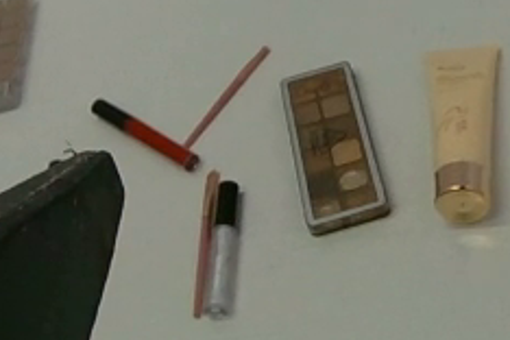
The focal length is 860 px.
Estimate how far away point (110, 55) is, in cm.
67.3
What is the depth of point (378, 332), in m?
0.474
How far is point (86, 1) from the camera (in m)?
0.728
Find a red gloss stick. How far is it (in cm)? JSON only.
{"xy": [107, 112], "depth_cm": 61.9}
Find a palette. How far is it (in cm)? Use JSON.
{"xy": [330, 140], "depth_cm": 56.7}
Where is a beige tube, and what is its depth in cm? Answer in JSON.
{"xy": [460, 75], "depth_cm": 57.3}
